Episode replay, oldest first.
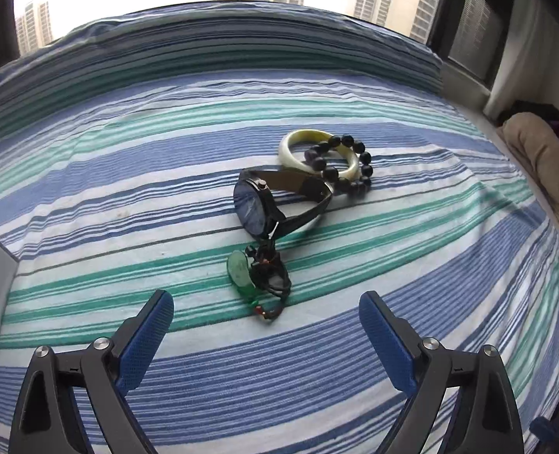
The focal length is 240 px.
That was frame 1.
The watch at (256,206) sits 145 millimetres from the camera.
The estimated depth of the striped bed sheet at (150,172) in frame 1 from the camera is 187 millimetres.
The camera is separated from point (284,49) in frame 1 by 368 millimetres.
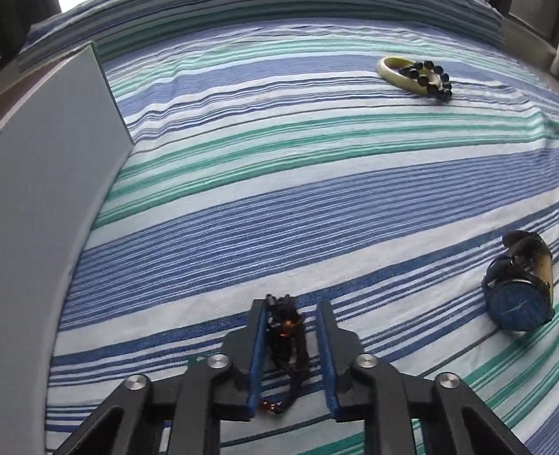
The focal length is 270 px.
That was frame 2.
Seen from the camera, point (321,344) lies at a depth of 94 millimetres.
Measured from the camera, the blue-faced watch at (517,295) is 97 millimetres away.
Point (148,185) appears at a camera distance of 176 millimetres.
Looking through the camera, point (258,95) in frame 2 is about 234 millimetres away.
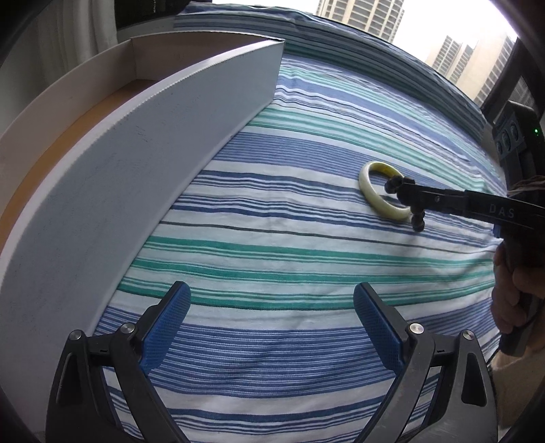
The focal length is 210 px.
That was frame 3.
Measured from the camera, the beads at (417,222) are 183 millimetres away.
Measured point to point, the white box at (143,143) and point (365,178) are 208 millimetres apart.
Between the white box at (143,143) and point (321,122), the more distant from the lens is point (321,122).
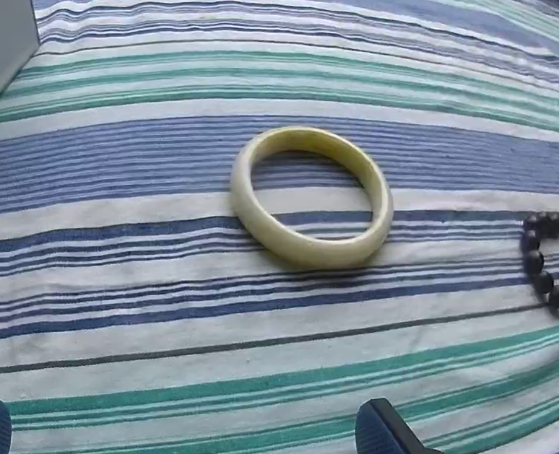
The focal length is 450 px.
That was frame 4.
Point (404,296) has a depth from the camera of 196 millimetres.
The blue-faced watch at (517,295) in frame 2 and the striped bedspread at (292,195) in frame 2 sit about 143 millimetres from each other.
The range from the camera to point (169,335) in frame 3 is 82 millimetres.
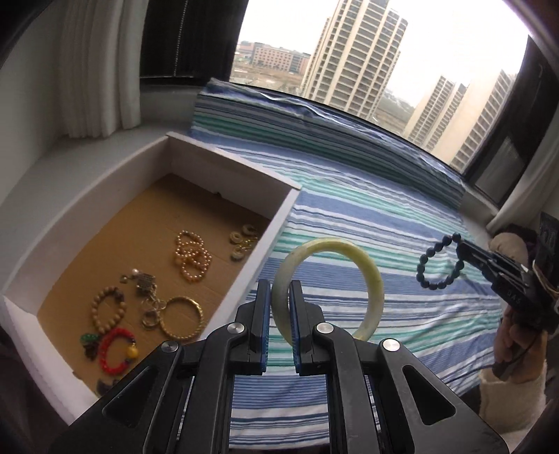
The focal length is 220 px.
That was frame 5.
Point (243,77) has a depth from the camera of 651 millimetres.
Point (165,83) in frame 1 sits 300 millimetres from the camera.
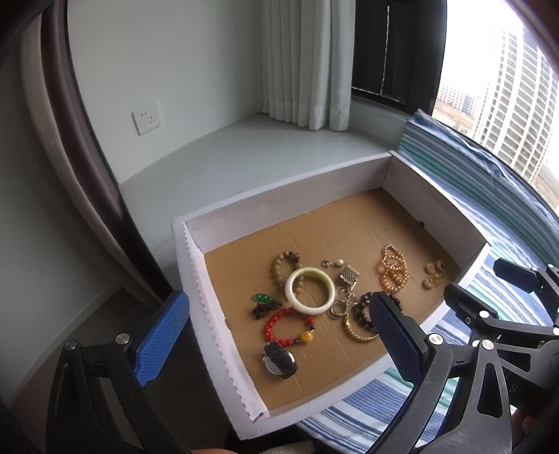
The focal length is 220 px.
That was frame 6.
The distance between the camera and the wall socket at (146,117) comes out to 537 millimetres.
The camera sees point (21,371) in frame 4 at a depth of 139 millimetres.
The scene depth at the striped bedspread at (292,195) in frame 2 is 166 millimetres.
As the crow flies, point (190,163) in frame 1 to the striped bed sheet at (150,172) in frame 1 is 38 millimetres.
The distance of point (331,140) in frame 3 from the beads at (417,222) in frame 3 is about 146 millimetres.
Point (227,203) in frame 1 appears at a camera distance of 179 millimetres.
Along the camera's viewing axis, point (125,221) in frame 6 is 542 millimetres out.
